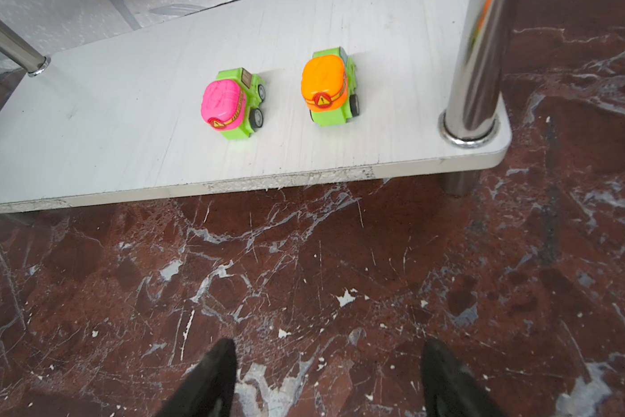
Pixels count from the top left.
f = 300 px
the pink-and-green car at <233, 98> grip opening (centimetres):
3.7
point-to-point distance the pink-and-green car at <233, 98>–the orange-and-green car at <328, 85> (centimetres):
6.5
